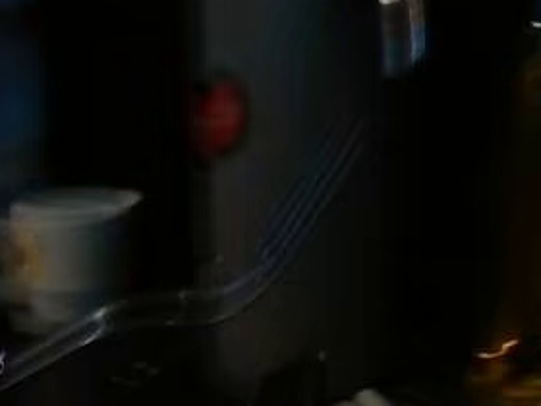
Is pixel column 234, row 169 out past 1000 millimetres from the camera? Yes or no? no
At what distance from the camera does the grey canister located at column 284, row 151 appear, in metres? about 0.411 metres
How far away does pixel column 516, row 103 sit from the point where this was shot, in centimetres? about 41.2 centimetres
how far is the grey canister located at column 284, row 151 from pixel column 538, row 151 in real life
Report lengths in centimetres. about 13.3 centimetres
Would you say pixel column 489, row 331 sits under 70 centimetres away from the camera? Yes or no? yes
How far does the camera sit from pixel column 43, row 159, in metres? about 0.607 metres
